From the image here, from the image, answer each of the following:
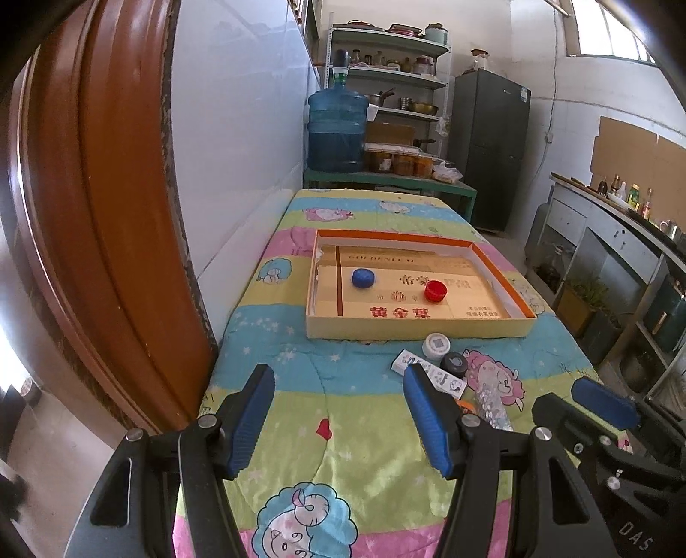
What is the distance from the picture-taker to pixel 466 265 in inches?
17.27

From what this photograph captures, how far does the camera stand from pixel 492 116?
146.9 cm

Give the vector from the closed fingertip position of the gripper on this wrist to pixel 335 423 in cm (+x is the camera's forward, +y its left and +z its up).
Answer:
(7.5, 0.3, -7.0)

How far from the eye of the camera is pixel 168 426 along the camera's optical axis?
216 millimetres

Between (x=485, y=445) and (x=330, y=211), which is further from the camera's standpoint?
(x=330, y=211)

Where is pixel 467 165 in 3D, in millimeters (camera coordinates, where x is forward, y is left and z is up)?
(1764, -1046, 1090)

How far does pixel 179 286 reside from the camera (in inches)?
7.83

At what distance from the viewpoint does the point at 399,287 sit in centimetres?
36.2

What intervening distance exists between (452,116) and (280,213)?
2.146 m

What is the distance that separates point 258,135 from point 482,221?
7.432 feet

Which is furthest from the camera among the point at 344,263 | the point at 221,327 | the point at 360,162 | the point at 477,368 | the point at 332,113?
the point at 360,162

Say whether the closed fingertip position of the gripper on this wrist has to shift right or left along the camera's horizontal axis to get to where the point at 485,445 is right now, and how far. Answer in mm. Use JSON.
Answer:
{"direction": "right", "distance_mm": 43}

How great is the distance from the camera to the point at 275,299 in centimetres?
33.4

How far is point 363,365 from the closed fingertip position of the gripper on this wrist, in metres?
0.133

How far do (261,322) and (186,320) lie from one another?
3.93 inches

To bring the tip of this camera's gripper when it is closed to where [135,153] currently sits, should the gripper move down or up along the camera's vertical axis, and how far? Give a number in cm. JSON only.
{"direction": "up", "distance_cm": 13.1}

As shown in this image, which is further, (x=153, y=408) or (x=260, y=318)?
(x=260, y=318)

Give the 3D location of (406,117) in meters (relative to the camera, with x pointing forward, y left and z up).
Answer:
(1.905, -0.599, 1.630)

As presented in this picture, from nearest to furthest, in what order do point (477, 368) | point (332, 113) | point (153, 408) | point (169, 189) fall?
point (169, 189) → point (153, 408) → point (477, 368) → point (332, 113)

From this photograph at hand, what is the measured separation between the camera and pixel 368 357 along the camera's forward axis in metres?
0.266

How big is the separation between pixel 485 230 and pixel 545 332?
7.257 ft

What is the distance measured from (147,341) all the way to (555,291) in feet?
5.778

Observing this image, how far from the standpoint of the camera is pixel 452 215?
0.710 m

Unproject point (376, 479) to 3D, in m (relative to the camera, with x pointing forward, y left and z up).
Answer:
(0.166, -0.028, -0.137)

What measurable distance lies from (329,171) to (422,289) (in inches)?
35.18

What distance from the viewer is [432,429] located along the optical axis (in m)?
0.079

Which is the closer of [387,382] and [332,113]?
[387,382]
